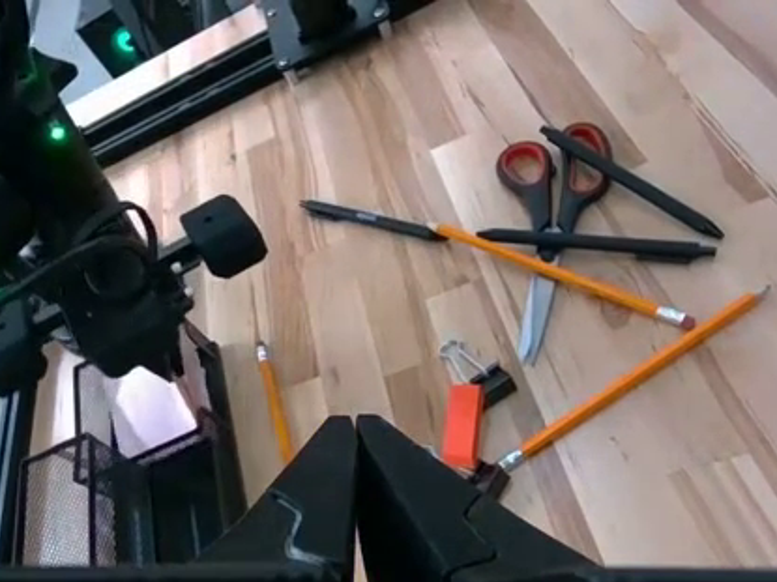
Q1. How far forward, along the gripper's axis, is the scissors from the tips of the jaws? A rough figure will do.
A1. 14 in

Q2. Tell the distance of the fingers tips to the orange pencil near (x=669, y=315). A rough figure will do.
A2. 13 in

Q3. Gripper needs to go left or right to reach the scissors?
A3. right

Q4. Given the wrist camera frame, should the end effector be moved up or down to point directly at the scissors?
A4. up

